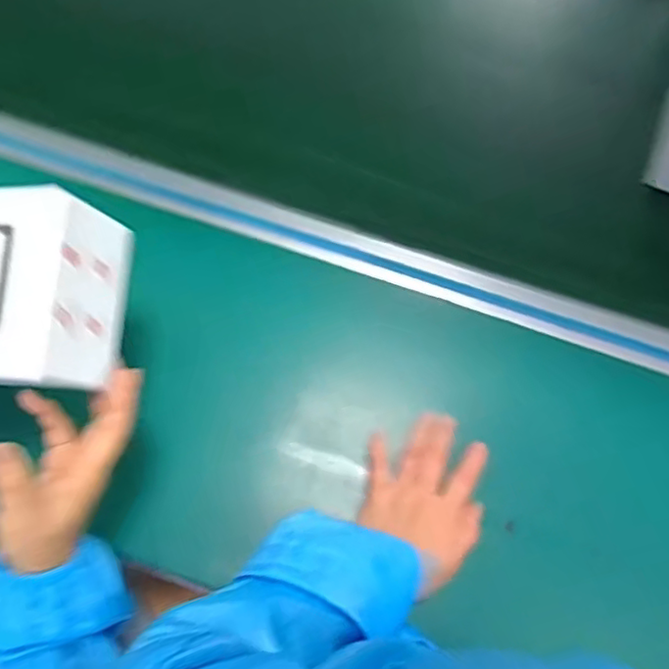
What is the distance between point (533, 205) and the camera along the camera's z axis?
776mm

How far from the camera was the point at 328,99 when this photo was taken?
2.861ft

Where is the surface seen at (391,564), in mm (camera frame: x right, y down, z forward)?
(40, 163, 459)

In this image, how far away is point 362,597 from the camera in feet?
1.407

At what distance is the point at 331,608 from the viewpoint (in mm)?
413

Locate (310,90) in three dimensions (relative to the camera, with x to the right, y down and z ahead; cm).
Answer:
(-3.2, -31.9, 87.2)

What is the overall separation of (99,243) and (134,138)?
1.526 ft

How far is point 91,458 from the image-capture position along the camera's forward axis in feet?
1.400

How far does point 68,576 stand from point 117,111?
61.0 cm

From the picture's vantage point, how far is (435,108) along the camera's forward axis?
0.831 metres

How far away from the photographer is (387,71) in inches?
33.16

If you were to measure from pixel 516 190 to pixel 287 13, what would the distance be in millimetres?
365

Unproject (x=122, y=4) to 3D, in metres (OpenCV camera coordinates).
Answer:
(-0.259, -0.403, 0.820)

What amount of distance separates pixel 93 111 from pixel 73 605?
2.033 ft

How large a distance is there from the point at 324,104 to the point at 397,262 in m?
0.349

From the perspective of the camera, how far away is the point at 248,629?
36.1cm

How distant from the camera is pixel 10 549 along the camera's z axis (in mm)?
414
